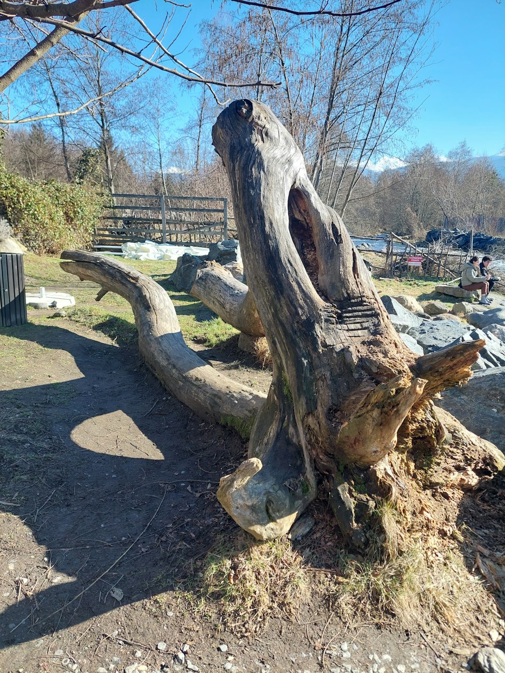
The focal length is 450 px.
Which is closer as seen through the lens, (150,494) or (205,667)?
(205,667)

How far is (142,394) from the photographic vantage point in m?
5.02

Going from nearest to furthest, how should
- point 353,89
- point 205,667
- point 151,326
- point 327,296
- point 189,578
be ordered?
point 205,667, point 189,578, point 327,296, point 151,326, point 353,89

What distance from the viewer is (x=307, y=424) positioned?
270 cm

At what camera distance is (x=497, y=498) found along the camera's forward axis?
276 centimetres

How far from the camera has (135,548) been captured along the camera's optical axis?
2.69m

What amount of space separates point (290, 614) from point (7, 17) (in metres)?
3.21

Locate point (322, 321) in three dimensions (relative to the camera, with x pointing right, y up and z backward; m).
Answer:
(0.47, 0.10, -2.96)

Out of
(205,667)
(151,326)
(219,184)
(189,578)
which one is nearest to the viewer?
(205,667)

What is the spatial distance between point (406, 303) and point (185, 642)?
8920 mm

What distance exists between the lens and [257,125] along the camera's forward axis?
13.2 ft

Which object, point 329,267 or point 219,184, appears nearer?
point 329,267

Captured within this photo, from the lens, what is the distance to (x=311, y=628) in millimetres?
2102

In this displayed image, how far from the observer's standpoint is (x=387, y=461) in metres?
2.62

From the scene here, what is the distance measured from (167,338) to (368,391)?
3.32 metres

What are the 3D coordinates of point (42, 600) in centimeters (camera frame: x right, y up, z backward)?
(-108, -136, -230)

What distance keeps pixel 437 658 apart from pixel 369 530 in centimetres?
59

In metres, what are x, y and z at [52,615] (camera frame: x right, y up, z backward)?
(-0.99, -1.39, -2.21)

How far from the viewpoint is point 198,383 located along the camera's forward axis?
174 inches

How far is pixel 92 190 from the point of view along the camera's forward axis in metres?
16.8

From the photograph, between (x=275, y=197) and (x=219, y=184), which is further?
(x=219, y=184)

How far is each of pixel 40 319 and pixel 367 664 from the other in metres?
6.67

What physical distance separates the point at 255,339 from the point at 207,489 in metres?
2.92
